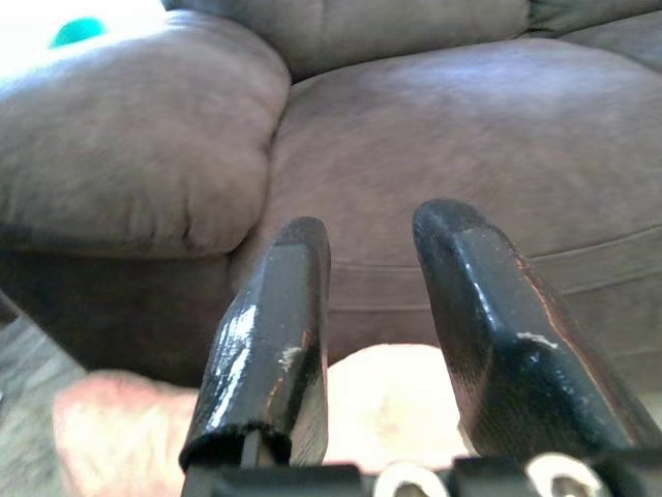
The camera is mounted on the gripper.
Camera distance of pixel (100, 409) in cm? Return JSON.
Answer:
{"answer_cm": 41.1}
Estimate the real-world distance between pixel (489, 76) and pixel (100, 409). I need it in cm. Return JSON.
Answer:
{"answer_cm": 57.3}
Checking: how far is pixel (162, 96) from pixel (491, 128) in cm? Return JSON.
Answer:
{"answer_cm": 31.6}
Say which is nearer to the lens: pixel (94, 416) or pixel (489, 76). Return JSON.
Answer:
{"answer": "pixel (94, 416)"}
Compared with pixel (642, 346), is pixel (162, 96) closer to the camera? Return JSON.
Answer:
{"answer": true}
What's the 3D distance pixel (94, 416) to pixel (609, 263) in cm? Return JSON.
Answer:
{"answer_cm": 50.6}
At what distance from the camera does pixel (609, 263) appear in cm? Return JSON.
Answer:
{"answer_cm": 36.9}
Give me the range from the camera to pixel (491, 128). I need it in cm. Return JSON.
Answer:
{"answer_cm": 42.2}
